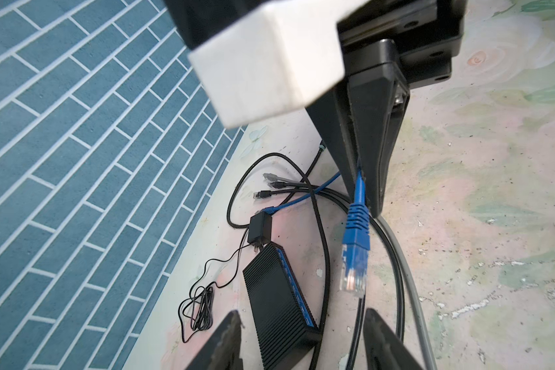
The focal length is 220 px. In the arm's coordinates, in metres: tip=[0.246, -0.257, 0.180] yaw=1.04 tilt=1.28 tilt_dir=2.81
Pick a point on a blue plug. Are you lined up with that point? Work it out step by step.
Blue plug: at (357, 225)
Going straight down, the gripper lands at: (402, 368)
Gap right in the picture ~ 0.031 m, ignoring height (the point only appears left of the landing spot because of the viewpoint)
Gap up in the picture ~ 0.038 m
Picture right, in the arm's axes = (cos(yaw), sin(yaw)) = (cos(1.04), sin(1.04)) = (0.506, 0.862)
Picture up, in the arm's axes = (-sin(yaw), cos(yaw)) = (-0.862, 0.506)
Move = gap right * picture right + gap up * picture up = 0.031 * (0.506, 0.862) + 0.038 * (-0.862, 0.506) = (-0.017, 0.046) m
New position = tip + move = (0.246, -0.257) + (-0.017, 0.046) = (0.229, -0.211) m
Distance to move = sqrt((-0.017)**2 + 0.046**2) = 0.049 m
Lined up (within 0.02 m)? 0.049 >= 0.02, so no
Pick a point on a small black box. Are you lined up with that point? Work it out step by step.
Small black box: at (287, 331)
Going straight down, the gripper lands at: (402, 368)
Gap right in the picture ~ -0.106 m
Gap up in the picture ~ 0.036 m
Picture right, in the arm's axes = (cos(yaw), sin(yaw)) = (cos(1.04), sin(1.04)) = (0.506, 0.862)
Picture up, in the arm's axes = (-sin(yaw), cos(yaw)) = (-0.862, 0.506)
Move = gap right * picture right + gap up * picture up = -0.106 * (0.506, 0.862) + 0.036 * (-0.862, 0.506) = (-0.085, -0.073) m
New position = tip + move = (0.246, -0.257) + (-0.085, -0.073) = (0.161, -0.330) m
Distance to move = sqrt((-0.085)**2 + (-0.073)**2) = 0.112 m
Lined up (within 0.02 m)? 0.112 >= 0.02, so no
